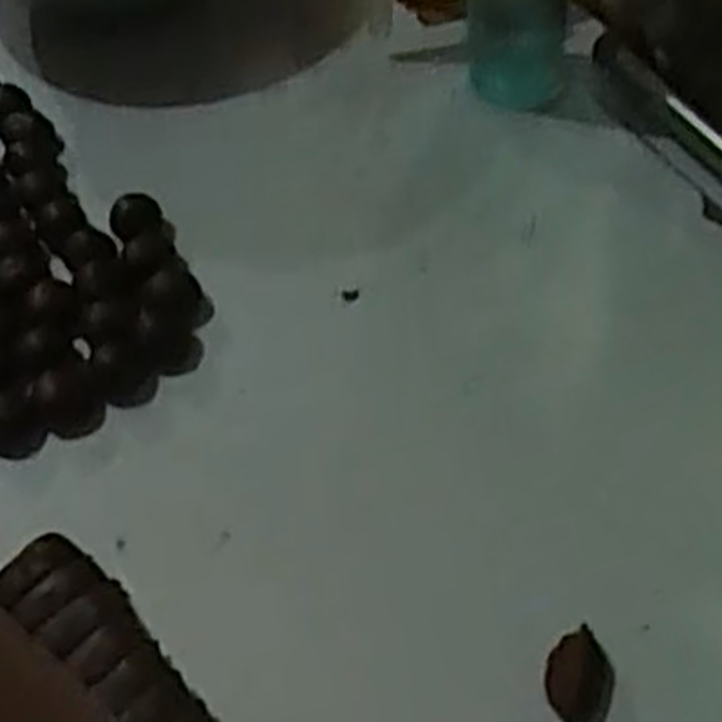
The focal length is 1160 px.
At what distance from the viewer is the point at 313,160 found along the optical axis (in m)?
0.838

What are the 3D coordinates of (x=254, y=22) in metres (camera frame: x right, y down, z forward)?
(-0.096, -0.304, 1.028)

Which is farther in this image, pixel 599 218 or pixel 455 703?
pixel 599 218

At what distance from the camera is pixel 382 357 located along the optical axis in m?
0.739

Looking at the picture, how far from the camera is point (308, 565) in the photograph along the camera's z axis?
0.652 m

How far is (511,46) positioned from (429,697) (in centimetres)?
52.1

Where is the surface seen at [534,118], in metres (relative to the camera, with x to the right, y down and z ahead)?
(0.131, -0.183, 0.863)

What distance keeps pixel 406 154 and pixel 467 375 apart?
0.204 metres

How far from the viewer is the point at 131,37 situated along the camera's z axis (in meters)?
0.991

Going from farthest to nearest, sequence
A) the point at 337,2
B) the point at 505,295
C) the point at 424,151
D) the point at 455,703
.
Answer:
1. the point at 337,2
2. the point at 424,151
3. the point at 505,295
4. the point at 455,703

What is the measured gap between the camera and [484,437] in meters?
0.697

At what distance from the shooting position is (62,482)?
690 millimetres

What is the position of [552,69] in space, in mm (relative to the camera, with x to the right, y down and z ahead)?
(148, -224, 875)

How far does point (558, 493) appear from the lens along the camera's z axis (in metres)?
0.664

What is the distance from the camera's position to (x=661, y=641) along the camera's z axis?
1.989 ft

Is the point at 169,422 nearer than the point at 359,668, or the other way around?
the point at 359,668

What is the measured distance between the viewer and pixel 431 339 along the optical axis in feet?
2.441

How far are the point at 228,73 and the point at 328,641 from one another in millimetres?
620

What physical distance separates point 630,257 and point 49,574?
1.356 ft

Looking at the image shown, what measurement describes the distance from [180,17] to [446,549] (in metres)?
0.560

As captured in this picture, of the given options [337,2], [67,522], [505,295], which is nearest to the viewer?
[67,522]

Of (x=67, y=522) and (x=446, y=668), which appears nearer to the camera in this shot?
(x=446, y=668)

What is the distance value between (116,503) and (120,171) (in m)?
0.274
